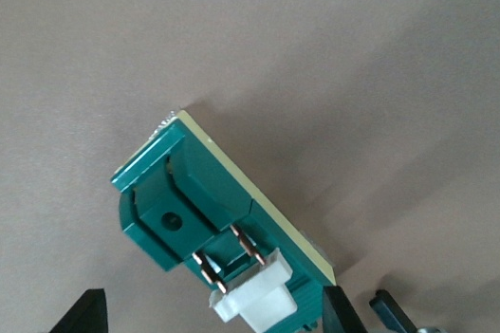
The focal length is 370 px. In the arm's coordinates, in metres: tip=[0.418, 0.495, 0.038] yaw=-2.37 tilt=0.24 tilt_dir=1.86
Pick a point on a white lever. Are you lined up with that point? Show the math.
White lever: at (256, 301)
Where the gripper would land: (215, 293)
Gap right in the picture ≈ 0.018 m
Gap up in the picture ≈ -0.001 m
Picture right, in the arm's axes = (cos(yaw), sin(yaw)) = (cos(-2.37), sin(-2.37)) = (-0.717, -0.697)
Picture up, in the arm's axes = (-sin(yaw), cos(yaw)) = (0.697, -0.717)
Move = gap right × picture right + gap up × picture up = 0.018 × (-0.717, -0.697) + (-0.001) × (0.697, -0.717) = (-0.014, -0.012) m
New position = tip + move = (0.418, 0.495) + (-0.014, -0.012) = (0.404, 0.483) m
Length of the move = √((-0.014)² + (-0.012)²) = 0.018 m
Lined up (within 0.02 m)? 0.018 < 0.02, so yes
